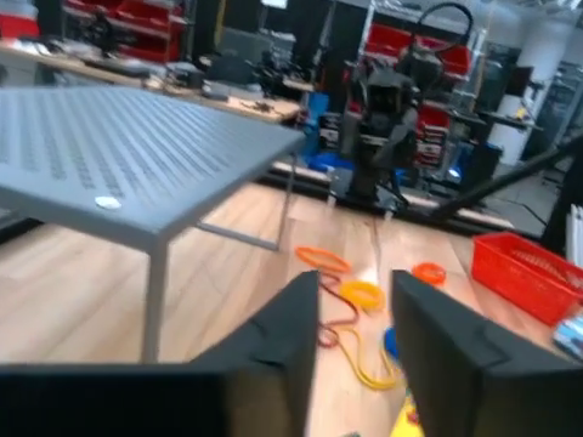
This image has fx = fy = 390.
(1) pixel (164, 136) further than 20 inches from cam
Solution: no
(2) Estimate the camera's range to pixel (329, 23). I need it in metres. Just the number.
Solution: 3.642
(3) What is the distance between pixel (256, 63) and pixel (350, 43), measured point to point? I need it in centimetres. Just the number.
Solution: 143.7
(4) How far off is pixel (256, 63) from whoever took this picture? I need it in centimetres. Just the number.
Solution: 258.0
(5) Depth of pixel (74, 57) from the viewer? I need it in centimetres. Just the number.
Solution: 205.4
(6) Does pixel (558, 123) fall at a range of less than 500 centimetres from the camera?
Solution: yes
